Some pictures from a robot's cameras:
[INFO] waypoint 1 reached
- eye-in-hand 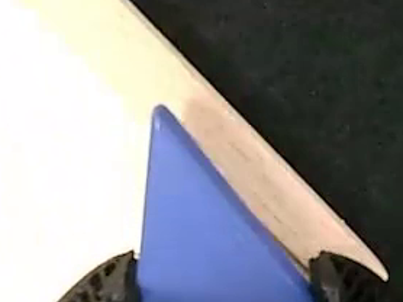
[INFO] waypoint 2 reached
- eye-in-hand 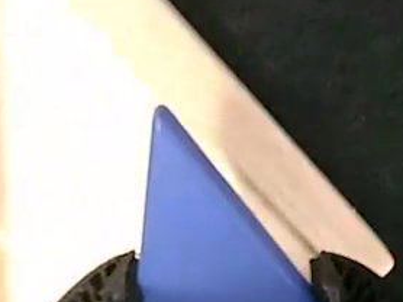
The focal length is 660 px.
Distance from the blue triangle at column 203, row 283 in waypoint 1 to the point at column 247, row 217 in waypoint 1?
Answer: 1.5cm
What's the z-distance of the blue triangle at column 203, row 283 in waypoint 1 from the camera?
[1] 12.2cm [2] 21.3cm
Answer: 1
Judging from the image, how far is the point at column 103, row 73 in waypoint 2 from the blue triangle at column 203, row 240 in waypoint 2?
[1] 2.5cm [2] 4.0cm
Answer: 2
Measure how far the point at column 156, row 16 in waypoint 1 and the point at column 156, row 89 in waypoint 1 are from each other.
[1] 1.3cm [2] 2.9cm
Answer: 1
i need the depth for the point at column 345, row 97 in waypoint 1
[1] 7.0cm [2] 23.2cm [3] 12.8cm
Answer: 3
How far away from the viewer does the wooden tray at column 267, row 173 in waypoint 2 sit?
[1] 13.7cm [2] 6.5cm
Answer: 1
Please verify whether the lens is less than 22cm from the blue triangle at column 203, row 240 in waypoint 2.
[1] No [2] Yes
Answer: 2
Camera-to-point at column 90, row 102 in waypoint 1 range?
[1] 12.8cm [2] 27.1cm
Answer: 1
